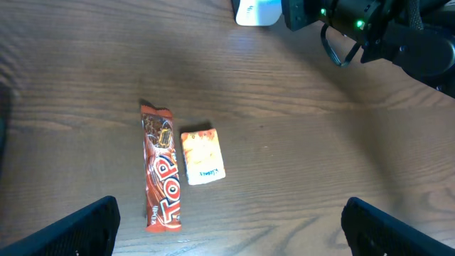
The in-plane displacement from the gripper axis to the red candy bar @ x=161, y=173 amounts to 10 centimeters to the left and 13 centimeters down.
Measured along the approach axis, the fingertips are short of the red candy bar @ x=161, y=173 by 19 centimeters.
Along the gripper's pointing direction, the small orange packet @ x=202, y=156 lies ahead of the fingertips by 21 centimeters.
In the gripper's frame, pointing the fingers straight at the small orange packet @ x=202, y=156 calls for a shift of 4 centimeters to the left and 11 centimeters down.
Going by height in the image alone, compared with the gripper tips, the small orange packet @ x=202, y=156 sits higher.
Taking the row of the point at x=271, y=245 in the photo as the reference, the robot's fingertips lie above it.
